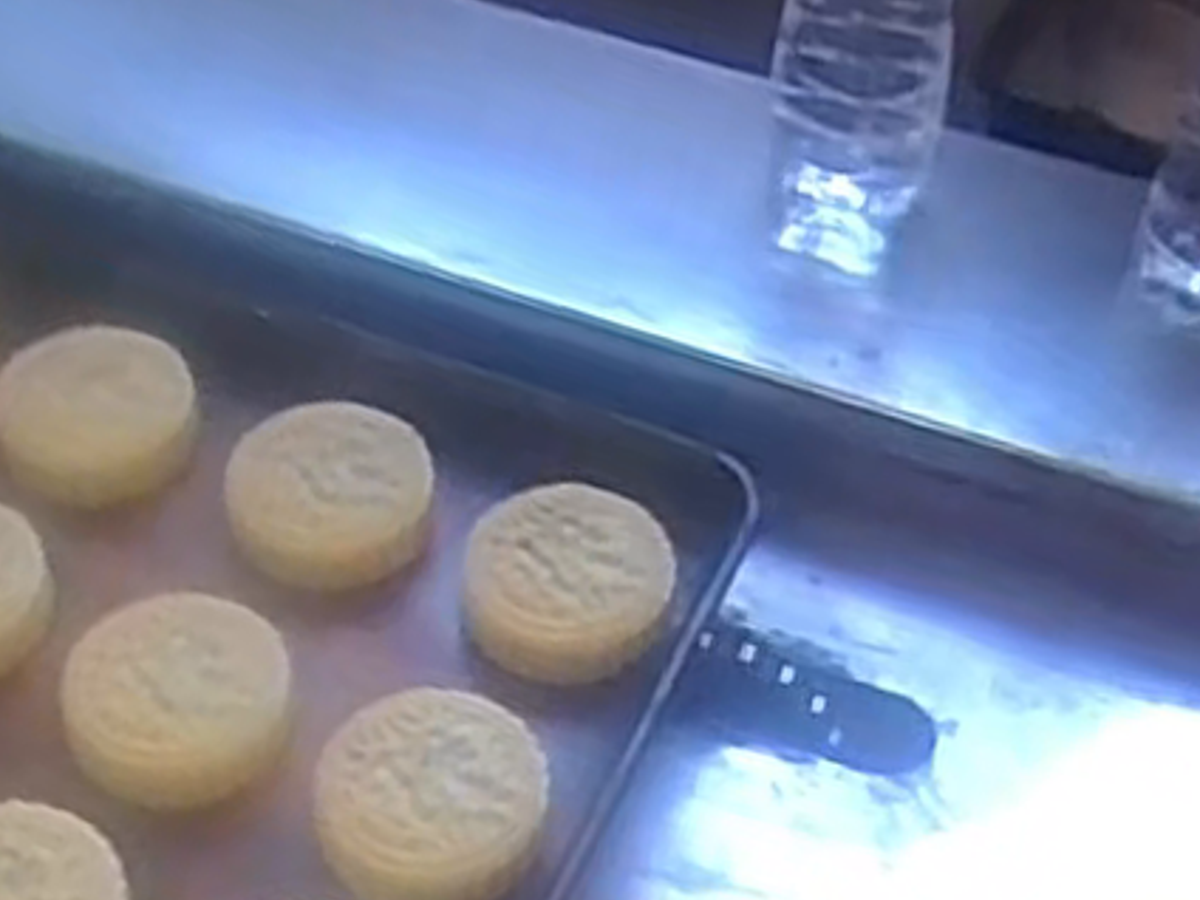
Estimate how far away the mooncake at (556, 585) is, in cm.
65.6
